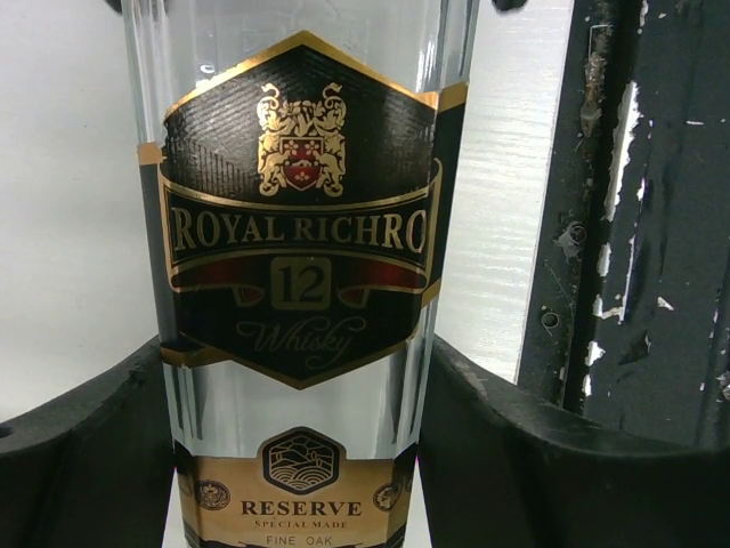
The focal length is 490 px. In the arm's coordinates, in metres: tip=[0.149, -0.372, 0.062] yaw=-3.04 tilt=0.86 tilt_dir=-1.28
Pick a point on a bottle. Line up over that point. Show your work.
Bottle: pixel (301, 111)
Where the gripper would land: (298, 337)
Gap right in the image ≈ 0.015 m
Gap up in the image ≈ 0.050 m
Image right, in the arm's axes = (cos(yaw), sin(yaw)) = (cos(-3.04), sin(-3.04)) = (-0.995, -0.101)
Image up, in the arm's axes = (-sin(yaw), cos(yaw)) = (0.101, -0.995)
Move = gap right × image right + gap up × image up = 0.015 × (-0.995, -0.101) + 0.050 × (0.101, -0.995) = (-0.010, -0.051) m
Target = tip + move = (0.149, -0.372) + (-0.010, -0.051) = (0.139, -0.423) m
Distance to move = √((-0.010)² + (-0.051)²) = 0.052 m
Lined up before moving (within 0.02 m)? 0.052 ≥ 0.02, so no
